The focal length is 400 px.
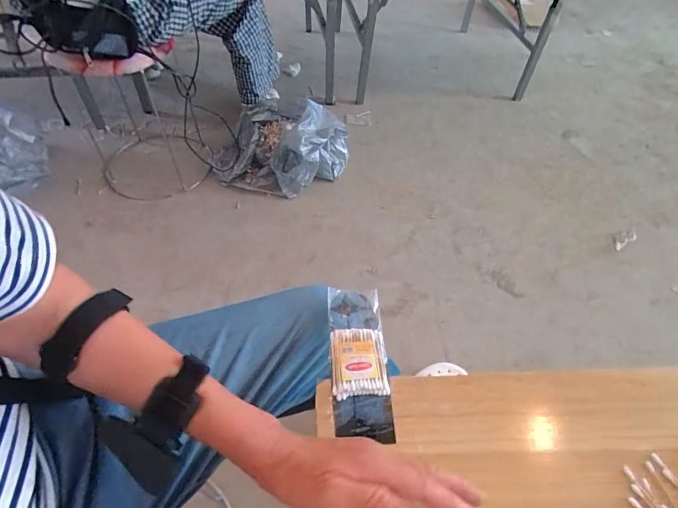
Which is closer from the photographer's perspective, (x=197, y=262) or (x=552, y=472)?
(x=552, y=472)

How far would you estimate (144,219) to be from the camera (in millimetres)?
1253

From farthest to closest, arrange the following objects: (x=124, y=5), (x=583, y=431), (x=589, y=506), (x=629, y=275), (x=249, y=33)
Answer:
(x=249, y=33)
(x=629, y=275)
(x=124, y=5)
(x=583, y=431)
(x=589, y=506)

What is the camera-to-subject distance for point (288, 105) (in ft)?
4.52

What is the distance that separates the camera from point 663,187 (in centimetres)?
133.8

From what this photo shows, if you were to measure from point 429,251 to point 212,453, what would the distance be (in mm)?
929

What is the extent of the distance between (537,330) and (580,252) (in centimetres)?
31.4

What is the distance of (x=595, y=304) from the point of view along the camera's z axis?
3.553 ft

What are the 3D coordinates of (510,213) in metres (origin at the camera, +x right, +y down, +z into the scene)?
(0.566, -0.134, 1.310)

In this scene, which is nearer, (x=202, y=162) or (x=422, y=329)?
(x=422, y=329)

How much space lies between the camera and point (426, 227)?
1271 millimetres

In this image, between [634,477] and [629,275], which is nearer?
[634,477]

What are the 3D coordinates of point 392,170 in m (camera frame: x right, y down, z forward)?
(0.190, -0.296, 1.414)

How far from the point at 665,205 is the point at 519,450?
1.30 m

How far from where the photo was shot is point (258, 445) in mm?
301

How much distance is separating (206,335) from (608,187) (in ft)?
4.83

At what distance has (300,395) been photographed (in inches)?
19.16

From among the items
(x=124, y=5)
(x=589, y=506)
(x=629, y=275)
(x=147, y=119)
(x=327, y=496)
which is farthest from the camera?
(x=147, y=119)

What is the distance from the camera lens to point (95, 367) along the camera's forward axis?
302 mm

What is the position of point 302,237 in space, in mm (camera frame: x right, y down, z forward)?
(-115, -50, 1236)

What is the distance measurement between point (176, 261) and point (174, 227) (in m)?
0.13

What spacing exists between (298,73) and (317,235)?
92.9cm

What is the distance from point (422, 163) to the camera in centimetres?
144.9
